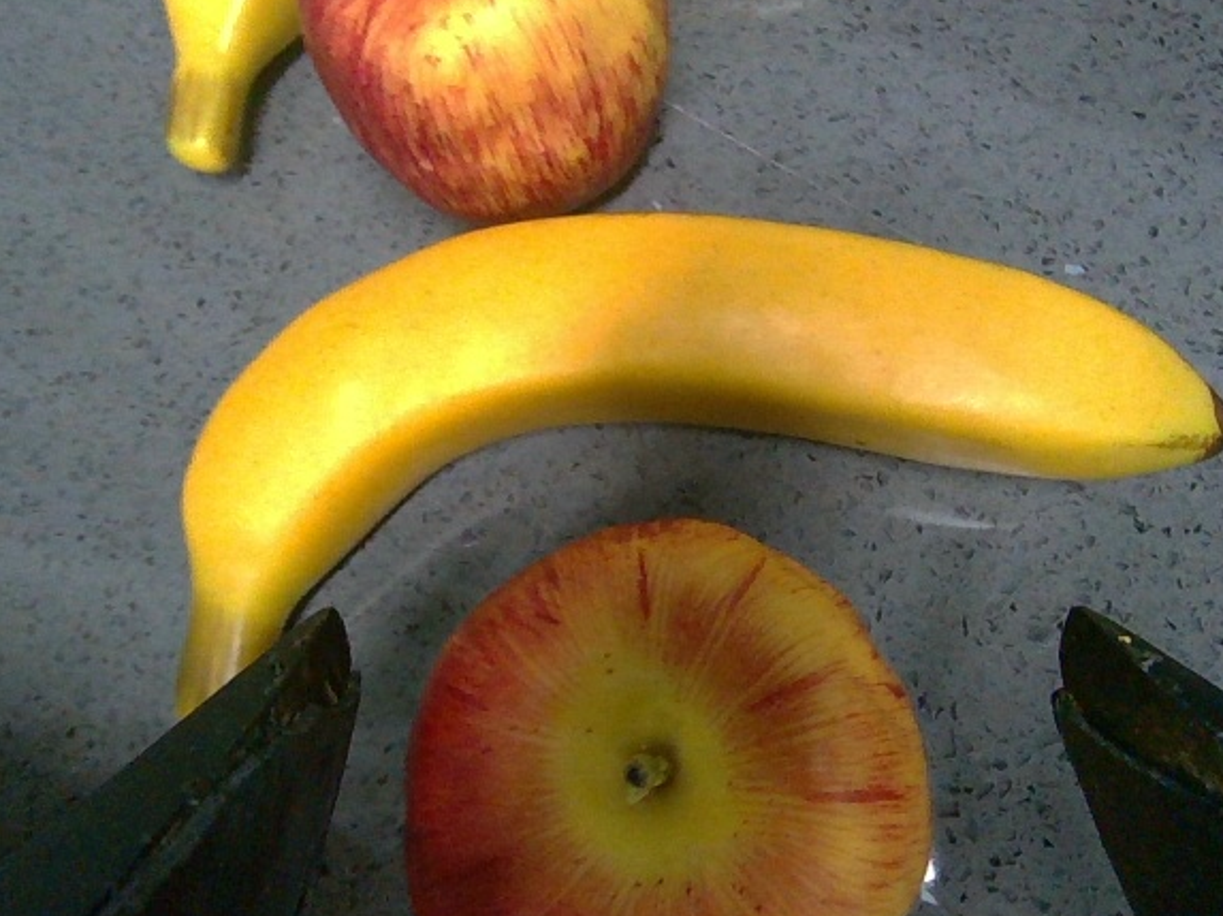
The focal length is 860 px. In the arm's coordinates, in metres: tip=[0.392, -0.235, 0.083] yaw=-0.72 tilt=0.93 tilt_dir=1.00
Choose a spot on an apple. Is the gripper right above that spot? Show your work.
Apple: at (666, 748)
Spot straight below the gripper: (686, 621)
Error right in the image ≈ -0.003 m
Error up in the image ≈ -0.015 m
Image right, in the arm's axes = (cos(yaw), sin(yaw)) = (cos(-0.72), sin(-0.72)) = (0.752, -0.659)
Image up, in the arm's axes = (-sin(yaw), cos(yaw)) = (0.659, 0.752)
Move = error right × image right + error up × image up = -0.003 × (0.752, -0.659) + (-0.015) × (0.659, 0.752) = (-0.012, -0.009) m
New position = tip + move = (0.392, -0.235) + (-0.012, -0.009) = (0.380, -0.244) m
Length of the move = √((-0.012)² + (-0.009)²) = 0.015 m
Lined up (within 0.02 m)? 0.015 < 0.02, so yes
